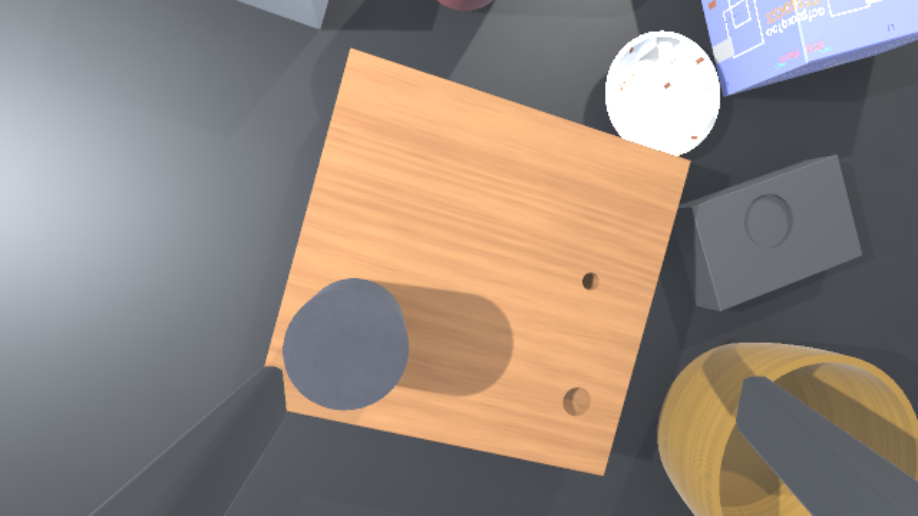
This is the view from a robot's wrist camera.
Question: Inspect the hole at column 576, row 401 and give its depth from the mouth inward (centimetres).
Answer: 0.7

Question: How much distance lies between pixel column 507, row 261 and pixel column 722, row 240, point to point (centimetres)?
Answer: 14.5

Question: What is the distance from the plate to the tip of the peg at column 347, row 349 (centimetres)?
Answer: 4.8

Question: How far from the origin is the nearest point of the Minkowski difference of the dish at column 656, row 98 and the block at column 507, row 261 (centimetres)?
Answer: 0.4

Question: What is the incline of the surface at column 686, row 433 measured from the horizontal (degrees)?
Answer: 84

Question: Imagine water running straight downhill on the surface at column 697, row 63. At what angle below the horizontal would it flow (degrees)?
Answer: 50

